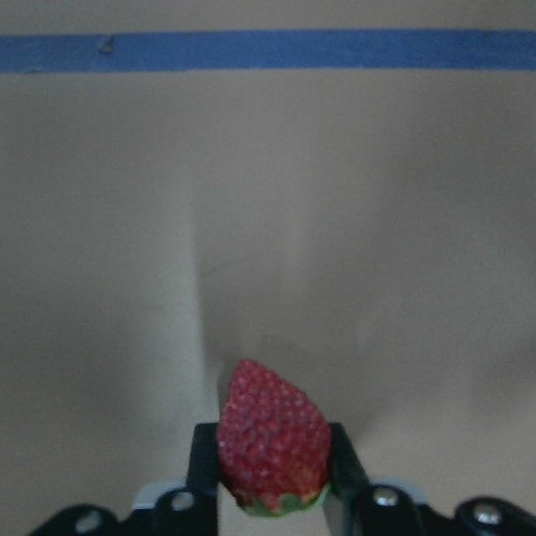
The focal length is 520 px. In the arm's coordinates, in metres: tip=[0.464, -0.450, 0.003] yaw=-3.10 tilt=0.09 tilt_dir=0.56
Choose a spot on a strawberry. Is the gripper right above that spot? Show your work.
Strawberry: pixel (274, 436)
Where the gripper would land: (268, 456)
Error right in the image ≈ 0.002 m
Error up in the image ≈ 0.022 m
Image right, in the arm's axes = (cos(yaw), sin(yaw)) = (cos(-3.10), sin(-3.10)) = (-0.999, -0.042)
Image up, in the arm's axes = (-sin(yaw), cos(yaw)) = (0.042, -0.999)
Move = error right × image right + error up × image up = 0.002 × (-0.999, -0.042) + 0.022 × (0.042, -0.999) = (-0.001, -0.022) m
New position = tip + move = (0.464, -0.450) + (-0.001, -0.022) = (0.463, -0.472) m
Length of the move = √((-0.001)² + (-0.022)²) = 0.022 m
Lined up (within 0.02 m)? 0.022 ≥ 0.02, so no
